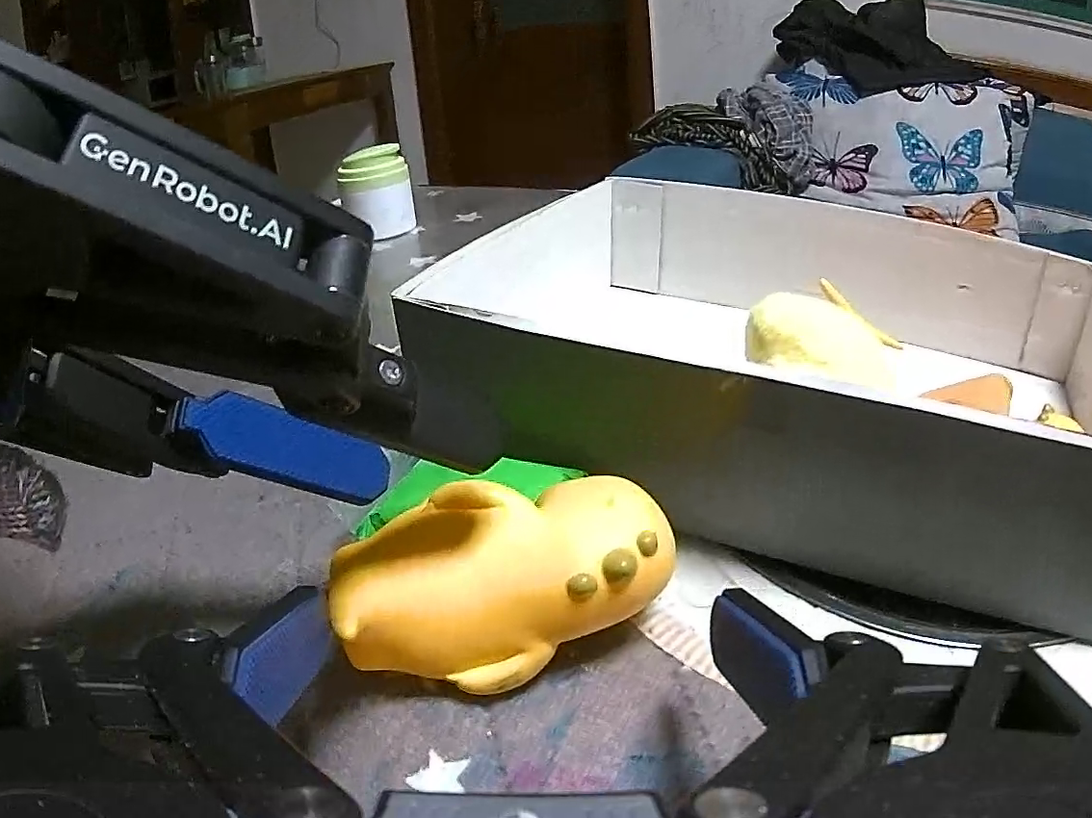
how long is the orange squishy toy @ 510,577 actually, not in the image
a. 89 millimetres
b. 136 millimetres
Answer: a
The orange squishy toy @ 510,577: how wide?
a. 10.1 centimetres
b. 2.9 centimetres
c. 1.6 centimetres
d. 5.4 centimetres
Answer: d
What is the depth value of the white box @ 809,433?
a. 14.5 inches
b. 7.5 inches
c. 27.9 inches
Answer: b
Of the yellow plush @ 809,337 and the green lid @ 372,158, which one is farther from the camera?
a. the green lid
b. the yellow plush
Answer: a
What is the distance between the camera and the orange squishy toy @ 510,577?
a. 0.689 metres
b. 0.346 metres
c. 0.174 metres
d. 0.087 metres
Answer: c
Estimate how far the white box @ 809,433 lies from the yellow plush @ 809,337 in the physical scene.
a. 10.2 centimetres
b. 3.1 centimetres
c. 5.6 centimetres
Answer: c
